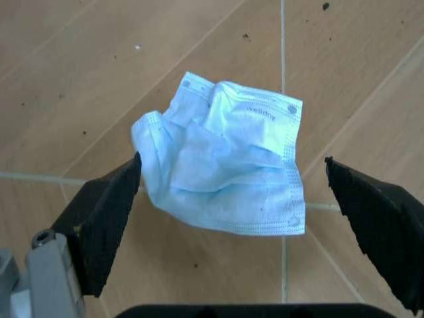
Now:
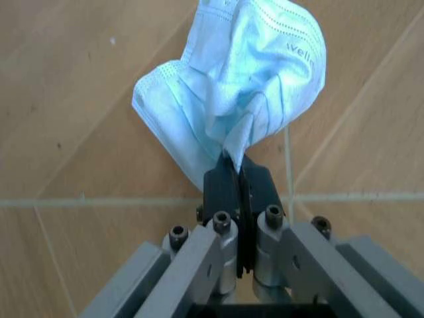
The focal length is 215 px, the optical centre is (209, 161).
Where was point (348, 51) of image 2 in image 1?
[338, 89]
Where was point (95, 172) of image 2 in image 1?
[117, 160]
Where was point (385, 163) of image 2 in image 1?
hidden
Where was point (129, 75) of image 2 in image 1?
[151, 80]
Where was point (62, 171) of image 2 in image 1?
[86, 155]
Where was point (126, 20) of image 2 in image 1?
[151, 30]
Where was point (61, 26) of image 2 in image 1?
[90, 26]
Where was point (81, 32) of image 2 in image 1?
[108, 33]
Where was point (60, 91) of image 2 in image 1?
[87, 84]
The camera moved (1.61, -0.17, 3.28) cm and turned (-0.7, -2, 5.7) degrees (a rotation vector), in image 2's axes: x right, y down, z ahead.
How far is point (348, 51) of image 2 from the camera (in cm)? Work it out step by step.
In image 1: (338, 89)
Lens distortion: small, but non-square pixels can throw off triangulation
Depth ≈ 17.1 cm
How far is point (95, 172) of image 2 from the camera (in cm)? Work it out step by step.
In image 1: (117, 160)
Lens distortion: small
Without the rotation = (117, 160) rotated by (0.7, 2, -5.7) degrees = (126, 166)
Parallax in x = 126 − 95 = 31 px
Pixels from centre = 126 − 209 = -83 px
Depth = (focal length × move right − pixels from centre × move ahead) ÷ parallax = (215 × 1.61 − (-83) × 3.28) ÷ 31 = (346.15 − (-272.24)) ÷ 31 = 618.39 ÷ 31 = 19.9 cm
